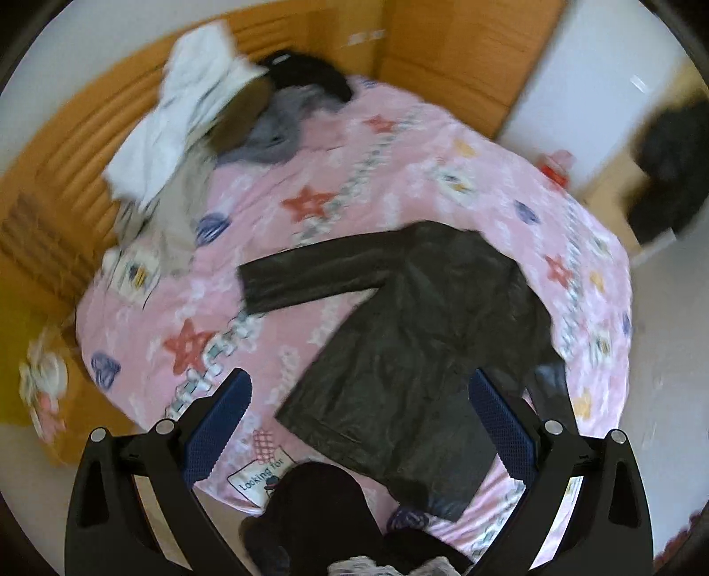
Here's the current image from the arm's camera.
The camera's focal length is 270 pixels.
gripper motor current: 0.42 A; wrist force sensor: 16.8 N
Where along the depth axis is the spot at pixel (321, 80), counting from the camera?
86.9 cm
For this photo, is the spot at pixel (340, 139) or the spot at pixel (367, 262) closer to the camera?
the spot at pixel (367, 262)
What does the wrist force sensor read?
16.8 N
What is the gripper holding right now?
Nothing
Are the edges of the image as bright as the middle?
No, the corners are darker
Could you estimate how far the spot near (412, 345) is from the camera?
65.3 cm
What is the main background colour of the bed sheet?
Pink
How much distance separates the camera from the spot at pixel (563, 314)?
75.6 cm
